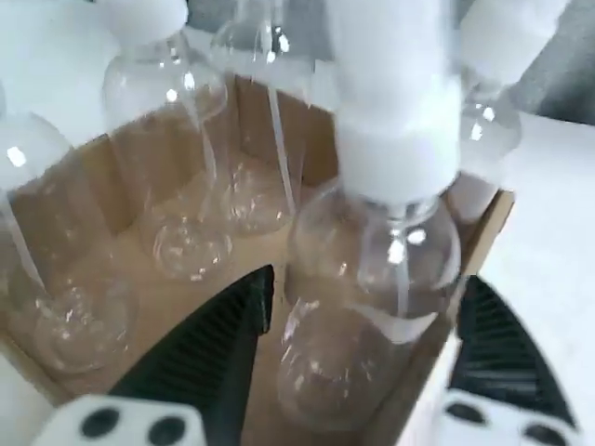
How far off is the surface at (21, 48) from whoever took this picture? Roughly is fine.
~0.32 meters

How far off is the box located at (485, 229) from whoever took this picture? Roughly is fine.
~0.16 meters

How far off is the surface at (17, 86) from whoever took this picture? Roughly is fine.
~0.29 meters

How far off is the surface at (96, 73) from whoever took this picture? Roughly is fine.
~0.31 meters

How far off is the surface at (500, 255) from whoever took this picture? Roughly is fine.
~0.24 meters

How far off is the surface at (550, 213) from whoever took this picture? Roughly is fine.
~0.27 meters

